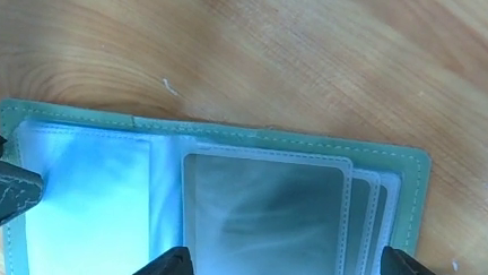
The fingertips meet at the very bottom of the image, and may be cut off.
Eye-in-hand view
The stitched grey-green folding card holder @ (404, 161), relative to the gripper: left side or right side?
Right.
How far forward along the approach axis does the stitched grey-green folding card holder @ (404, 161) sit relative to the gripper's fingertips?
1.2 inches.
